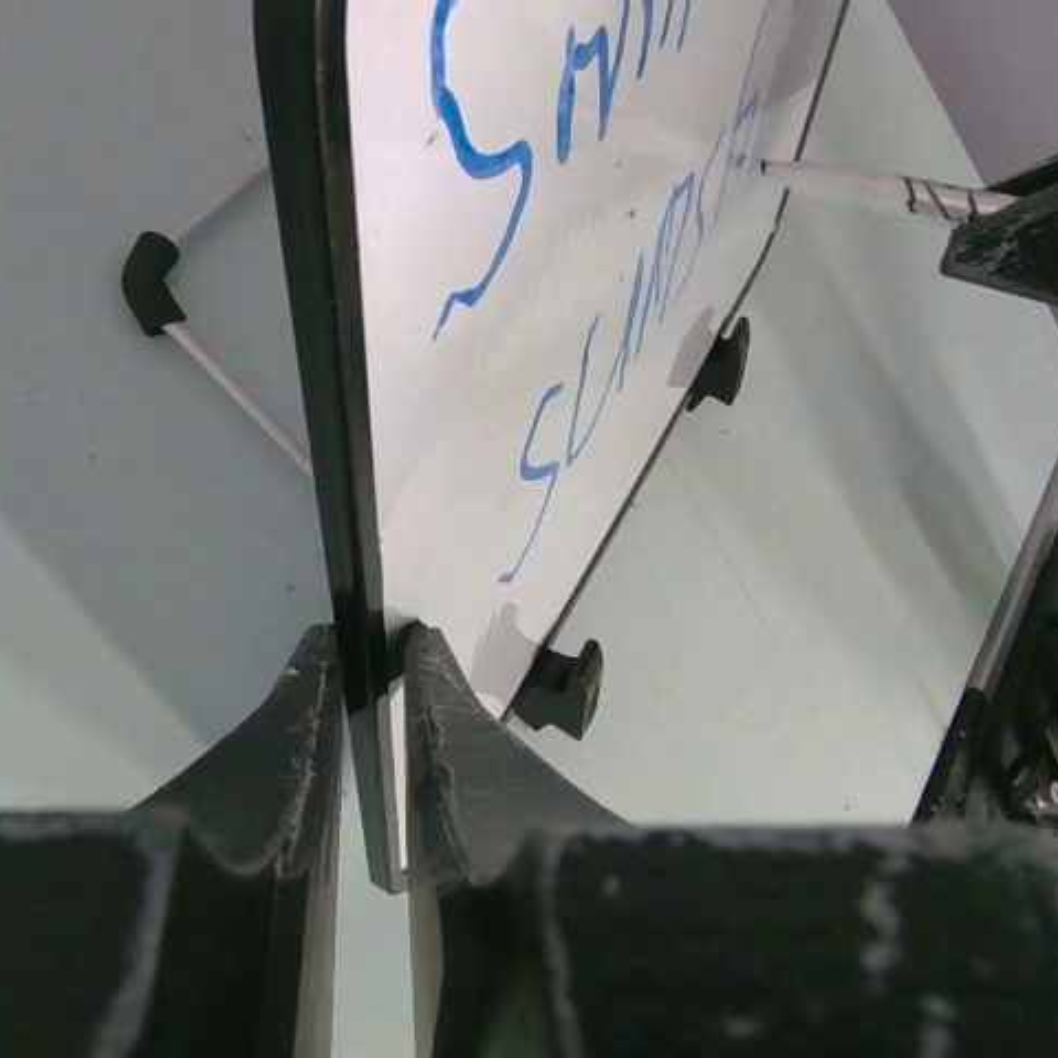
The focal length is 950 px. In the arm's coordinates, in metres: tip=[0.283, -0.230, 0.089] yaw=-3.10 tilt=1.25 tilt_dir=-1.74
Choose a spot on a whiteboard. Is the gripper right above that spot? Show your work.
Whiteboard: pixel (567, 122)
Going straight down, the gripper lands at: (177, 711)
Gap right in the picture: about -0.002 m
Gap up in the picture: about 0.065 m
Picture right, in the arm's axes = (cos(yaw), sin(yaw)) = (cos(-3.10), sin(-3.10)) = (-0.999, -0.042)
Picture up, in the arm's axes = (-sin(yaw), cos(yaw)) = (0.042, -0.999)
Move = gap right * picture right + gap up * picture up = -0.002 * (-0.999, -0.042) + 0.065 * (0.042, -0.999) = (0.005, -0.065) m
Goal = tip + move = (0.283, -0.230) + (0.005, -0.065) = (0.288, -0.295) m
Length of the move = sqrt(0.005^2 + (-0.065)^2) = 0.065 m
Lined up (within 0.02 m)? 0.065 >= 0.02, so no
